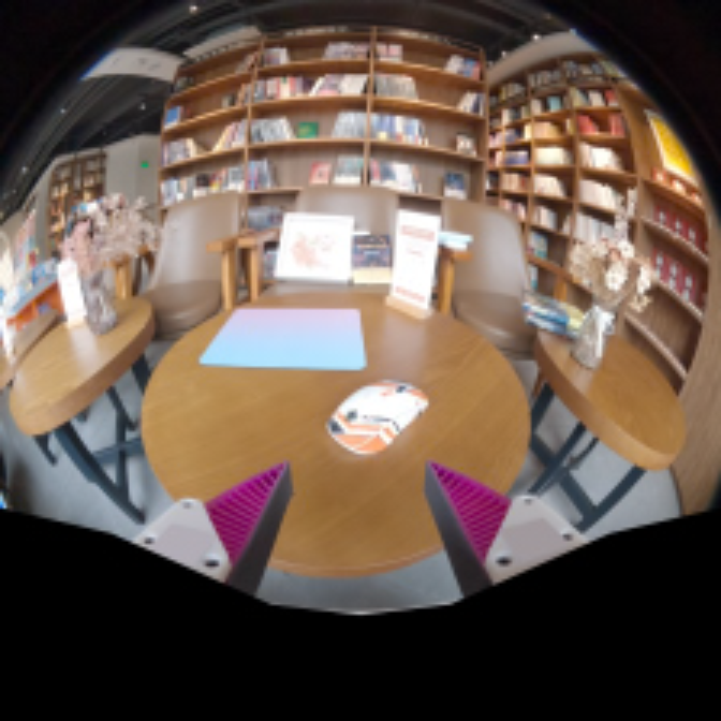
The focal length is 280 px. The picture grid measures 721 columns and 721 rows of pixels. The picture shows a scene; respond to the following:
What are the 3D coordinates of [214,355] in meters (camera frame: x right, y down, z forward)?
(-0.235, -0.006, 0.408)

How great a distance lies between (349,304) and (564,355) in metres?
0.491

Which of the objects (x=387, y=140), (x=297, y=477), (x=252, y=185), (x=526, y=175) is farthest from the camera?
(x=526, y=175)

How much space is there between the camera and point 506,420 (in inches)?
12.99

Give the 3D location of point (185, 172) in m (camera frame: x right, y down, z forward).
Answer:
(-1.530, -1.630, 1.643)

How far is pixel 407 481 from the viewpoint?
257 millimetres

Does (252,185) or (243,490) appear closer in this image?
(243,490)

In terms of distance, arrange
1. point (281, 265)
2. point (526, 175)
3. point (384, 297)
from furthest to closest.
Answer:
point (526, 175) > point (281, 265) > point (384, 297)

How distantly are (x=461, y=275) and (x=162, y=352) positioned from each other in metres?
1.588

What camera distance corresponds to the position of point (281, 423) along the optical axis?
310 millimetres

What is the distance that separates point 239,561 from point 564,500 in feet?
3.300

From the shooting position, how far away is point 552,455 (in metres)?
0.755

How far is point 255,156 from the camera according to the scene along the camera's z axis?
1.650 meters

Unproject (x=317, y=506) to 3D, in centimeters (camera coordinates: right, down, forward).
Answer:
(-4.0, 13.3, 22.8)

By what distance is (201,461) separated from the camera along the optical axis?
248 millimetres

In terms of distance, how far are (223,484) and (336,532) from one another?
0.119 metres

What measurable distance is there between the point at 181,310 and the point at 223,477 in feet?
2.480

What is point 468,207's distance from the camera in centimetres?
105.6

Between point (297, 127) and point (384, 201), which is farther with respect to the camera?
point (297, 127)

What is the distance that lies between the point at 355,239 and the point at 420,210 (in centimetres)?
127.4

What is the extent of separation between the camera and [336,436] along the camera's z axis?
283 millimetres

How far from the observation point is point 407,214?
50.6 cm
